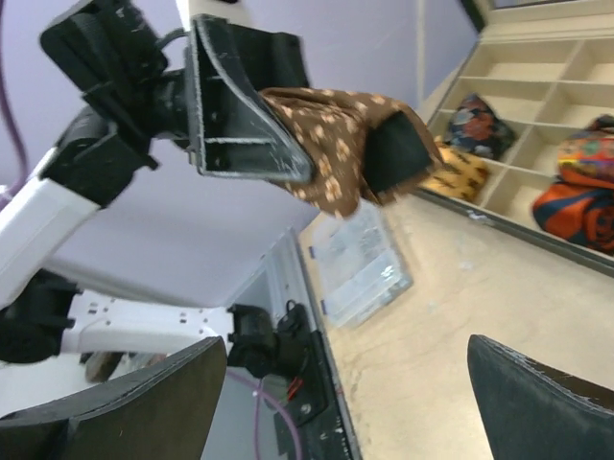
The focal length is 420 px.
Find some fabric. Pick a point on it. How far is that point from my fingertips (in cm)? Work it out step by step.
Where the fingertips would meet: pixel (343, 338), depth ≈ 14.6 cm
Fabric: pixel (586, 215), depth ≈ 36.7 cm
Ahead = object depth − fingertip depth = 36.7 − 14.6 = 22.1 cm
Right of the fingertips ≈ 21.2 cm
Down from the fingertips ≈ -5.4 cm
Total distance = √(ahead² + right² + down²) = √(22.1² + 21.2² + (-5.4)²) = 31.1 cm
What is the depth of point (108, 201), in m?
0.37
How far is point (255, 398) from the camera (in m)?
0.73
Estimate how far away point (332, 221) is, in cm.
73.3
